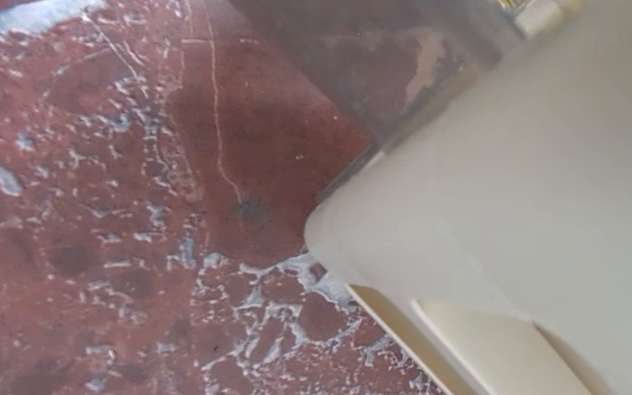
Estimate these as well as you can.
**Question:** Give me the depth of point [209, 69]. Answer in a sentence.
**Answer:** Relative to the camera, point [209, 69] sits at a depth of 200 mm.

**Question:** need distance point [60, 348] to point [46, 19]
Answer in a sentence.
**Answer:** distance from point [60, 348] to point [46, 19] is roughly 94 mm

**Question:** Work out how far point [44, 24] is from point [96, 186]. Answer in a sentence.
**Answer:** Point [44, 24] and point [96, 186] sit about 48 mm from each other.

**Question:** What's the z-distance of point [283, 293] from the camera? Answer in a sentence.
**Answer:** The range from the camera to point [283, 293] is 195 mm.

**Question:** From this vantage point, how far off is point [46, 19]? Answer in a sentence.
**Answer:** Relative to the camera, point [46, 19] sits at a depth of 196 mm.

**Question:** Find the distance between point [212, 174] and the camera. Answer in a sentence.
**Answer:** The range from the camera to point [212, 174] is 197 mm.

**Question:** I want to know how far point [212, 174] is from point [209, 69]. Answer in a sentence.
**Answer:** The segment joining point [212, 174] and point [209, 69] has a length of 34 mm.

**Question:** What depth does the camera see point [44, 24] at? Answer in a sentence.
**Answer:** The distance between the camera and point [44, 24] comes out to 196 mm.

